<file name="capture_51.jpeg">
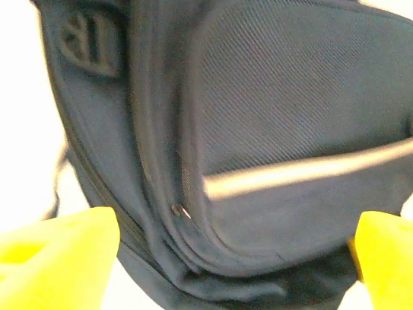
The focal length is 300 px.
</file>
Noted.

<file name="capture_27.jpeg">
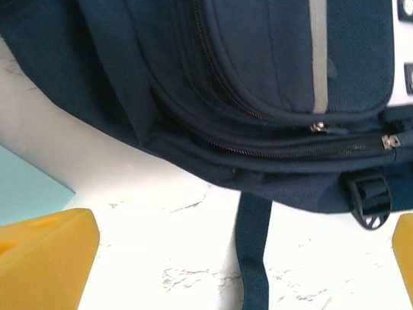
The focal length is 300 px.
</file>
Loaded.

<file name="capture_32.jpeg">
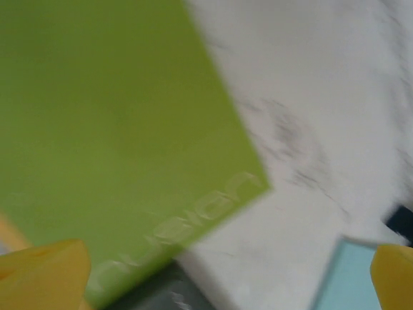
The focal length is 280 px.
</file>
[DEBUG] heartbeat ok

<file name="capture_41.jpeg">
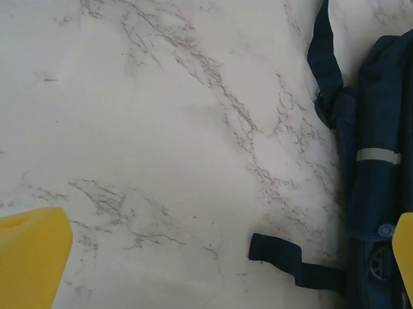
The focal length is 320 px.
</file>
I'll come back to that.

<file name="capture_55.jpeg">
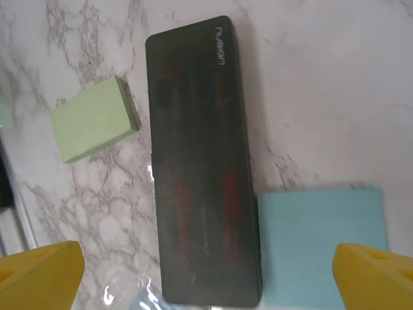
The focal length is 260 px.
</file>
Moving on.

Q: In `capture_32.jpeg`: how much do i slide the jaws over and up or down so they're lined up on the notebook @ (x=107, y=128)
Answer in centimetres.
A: 6.7 left, then 1.9 up
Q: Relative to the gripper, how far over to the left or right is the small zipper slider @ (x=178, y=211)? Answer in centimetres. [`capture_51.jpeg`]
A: 3.3 left
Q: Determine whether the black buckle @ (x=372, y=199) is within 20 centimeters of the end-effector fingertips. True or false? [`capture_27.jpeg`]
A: True.
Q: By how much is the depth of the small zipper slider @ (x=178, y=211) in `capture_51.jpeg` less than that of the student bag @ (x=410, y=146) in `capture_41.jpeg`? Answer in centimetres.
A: 12.3
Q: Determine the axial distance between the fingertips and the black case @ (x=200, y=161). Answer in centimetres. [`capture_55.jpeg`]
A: 8.8
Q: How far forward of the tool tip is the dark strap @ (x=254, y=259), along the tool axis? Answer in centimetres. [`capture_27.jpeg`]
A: 5.2
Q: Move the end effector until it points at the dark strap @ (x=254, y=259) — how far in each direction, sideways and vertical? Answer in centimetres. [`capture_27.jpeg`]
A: 0.5 right, then 8.1 down
